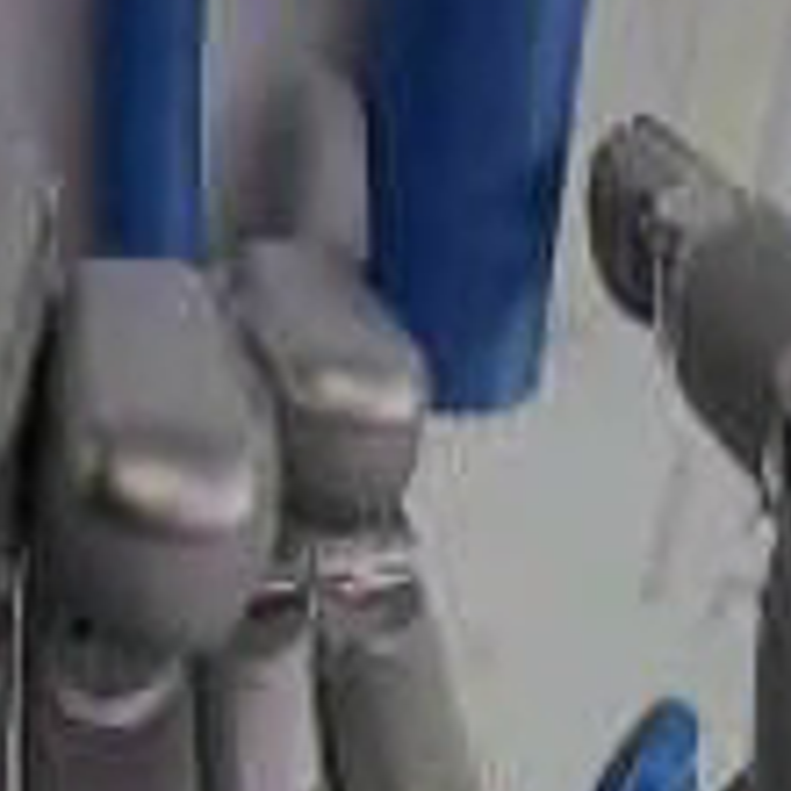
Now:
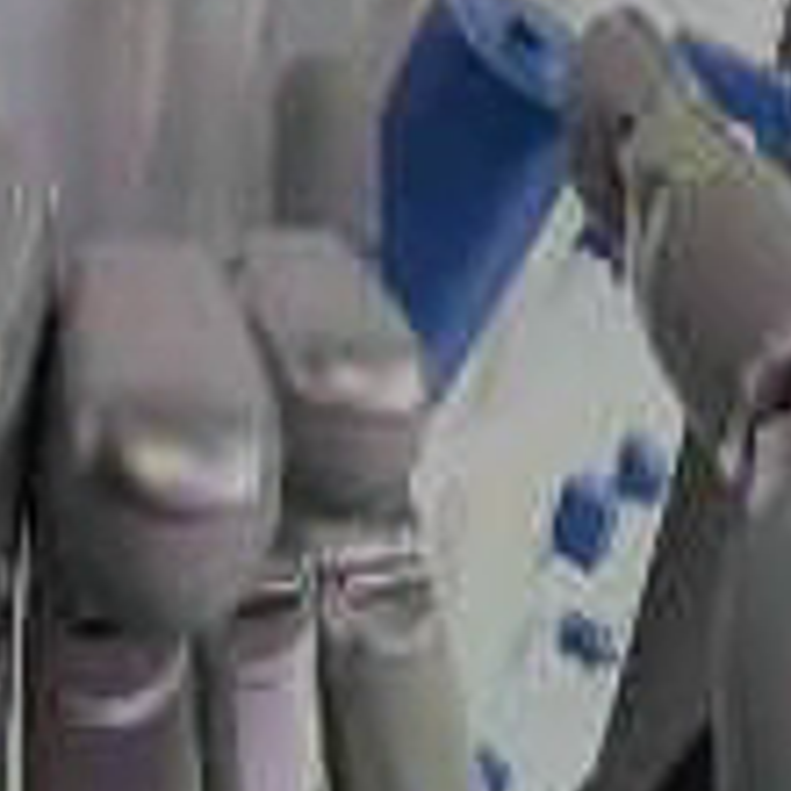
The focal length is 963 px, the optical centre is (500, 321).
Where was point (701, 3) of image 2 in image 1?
out of view
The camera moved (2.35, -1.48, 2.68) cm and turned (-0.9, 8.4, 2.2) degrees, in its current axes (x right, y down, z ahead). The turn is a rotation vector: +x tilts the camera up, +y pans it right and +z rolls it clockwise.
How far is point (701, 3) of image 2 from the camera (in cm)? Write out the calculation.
Match in image 1: out of view, so can't triangulate
Depth ≈ 27.6 cm
